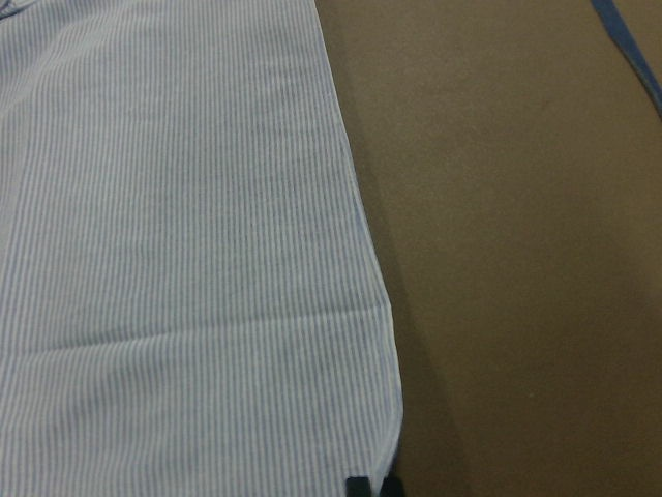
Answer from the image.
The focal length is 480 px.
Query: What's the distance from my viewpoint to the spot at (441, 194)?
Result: 201 mm, roughly.
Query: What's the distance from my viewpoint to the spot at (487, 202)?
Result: 197 mm, roughly.
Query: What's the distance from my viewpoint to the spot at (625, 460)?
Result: 155 mm, roughly.
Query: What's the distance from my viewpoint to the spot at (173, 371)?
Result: 183 mm, roughly.
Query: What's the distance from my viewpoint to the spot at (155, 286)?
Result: 199 mm, roughly.
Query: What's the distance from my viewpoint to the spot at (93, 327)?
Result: 193 mm, roughly.
